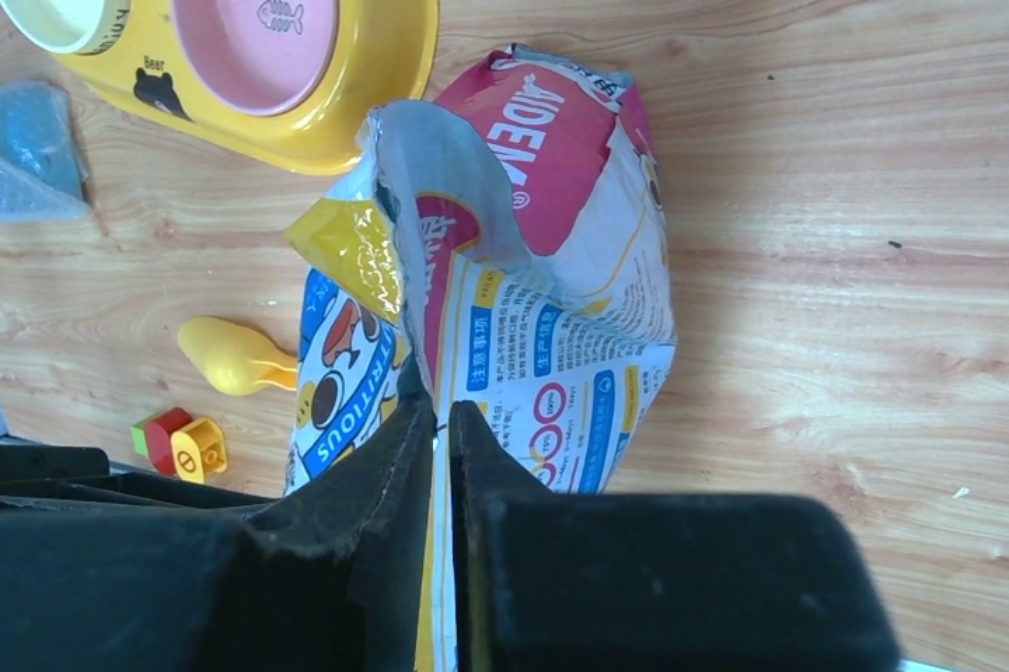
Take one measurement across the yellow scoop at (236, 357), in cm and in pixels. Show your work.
Physical span: about 5.8 cm
Opposite edges: (226, 394), (246, 328)
Apparent span = sqrt((246 - 226)^2 + (394 - 328)^2) = 69 px
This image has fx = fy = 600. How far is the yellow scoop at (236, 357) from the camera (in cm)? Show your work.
Distance from the camera = focal length * physical span / apparent span = 600 * 5.8 / 69 = 50.4 cm
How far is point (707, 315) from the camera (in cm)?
35.8
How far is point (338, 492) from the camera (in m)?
0.086
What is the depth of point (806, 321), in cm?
33.5
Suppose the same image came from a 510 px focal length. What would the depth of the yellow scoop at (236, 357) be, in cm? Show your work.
Distance from the camera = focal length * physical span / apparent span = 510 * 5.8 / 69 = 42.9 cm
